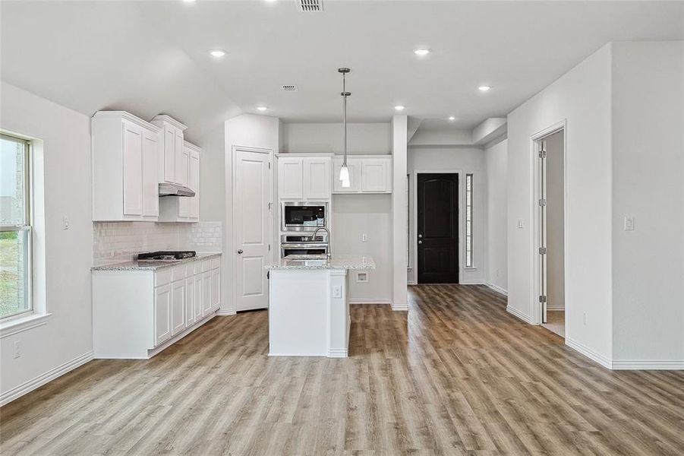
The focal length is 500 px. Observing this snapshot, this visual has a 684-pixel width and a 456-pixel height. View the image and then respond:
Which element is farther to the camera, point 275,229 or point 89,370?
point 275,229

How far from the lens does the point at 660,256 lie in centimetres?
442

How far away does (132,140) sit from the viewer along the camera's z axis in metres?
4.91

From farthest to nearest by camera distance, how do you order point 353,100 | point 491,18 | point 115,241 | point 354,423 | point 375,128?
1. point 375,128
2. point 353,100
3. point 115,241
4. point 491,18
5. point 354,423

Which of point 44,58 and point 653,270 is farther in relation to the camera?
point 653,270

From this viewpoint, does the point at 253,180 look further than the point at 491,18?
Yes

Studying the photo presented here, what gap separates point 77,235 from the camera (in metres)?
4.57

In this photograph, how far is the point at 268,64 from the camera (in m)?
5.06

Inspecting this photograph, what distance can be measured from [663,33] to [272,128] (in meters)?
5.00

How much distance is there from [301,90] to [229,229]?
2.28 m

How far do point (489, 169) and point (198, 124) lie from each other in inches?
229

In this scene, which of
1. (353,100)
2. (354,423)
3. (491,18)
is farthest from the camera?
(353,100)

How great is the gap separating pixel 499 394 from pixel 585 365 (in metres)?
1.24

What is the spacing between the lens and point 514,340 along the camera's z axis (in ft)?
18.1

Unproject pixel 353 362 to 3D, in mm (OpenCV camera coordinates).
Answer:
(106, 1260, 4676)

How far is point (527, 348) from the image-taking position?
5148 millimetres

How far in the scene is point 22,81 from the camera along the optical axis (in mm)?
3670

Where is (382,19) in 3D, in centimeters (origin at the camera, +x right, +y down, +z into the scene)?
(33, -166, 398)

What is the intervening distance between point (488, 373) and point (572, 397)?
76 cm

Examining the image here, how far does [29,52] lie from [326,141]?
193 inches

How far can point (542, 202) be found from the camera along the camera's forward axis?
6176 millimetres

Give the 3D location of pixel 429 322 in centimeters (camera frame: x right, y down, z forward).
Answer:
(114, 123, 651)

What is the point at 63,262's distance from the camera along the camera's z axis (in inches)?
171
